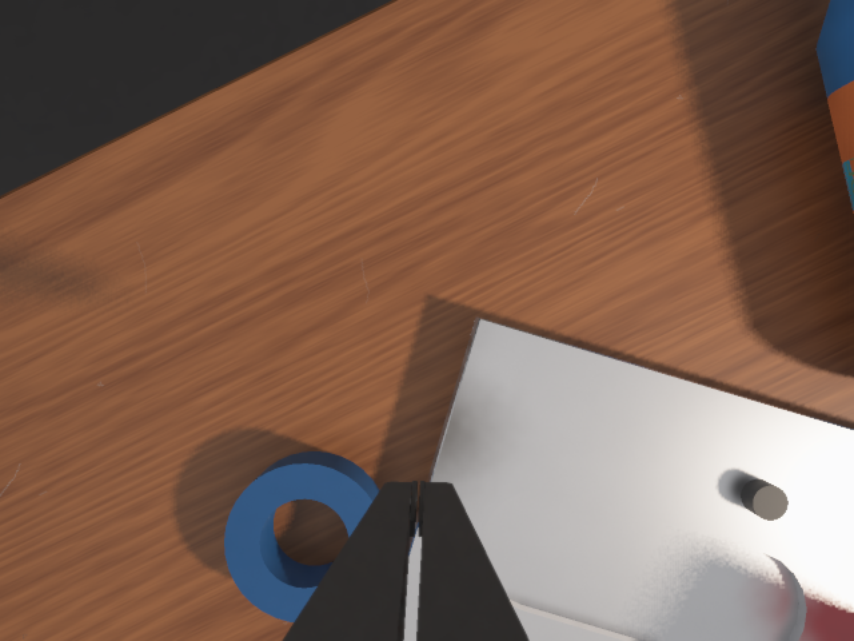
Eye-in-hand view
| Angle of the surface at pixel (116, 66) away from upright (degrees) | 0 degrees |
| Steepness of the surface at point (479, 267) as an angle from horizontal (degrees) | 0 degrees |
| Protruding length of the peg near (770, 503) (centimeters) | 0.8 cm |
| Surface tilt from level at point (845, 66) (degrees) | 89 degrees |
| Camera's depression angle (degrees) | 89 degrees |
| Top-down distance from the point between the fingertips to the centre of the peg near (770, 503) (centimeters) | 12.3 cm |
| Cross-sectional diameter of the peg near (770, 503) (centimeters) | 1.2 cm |
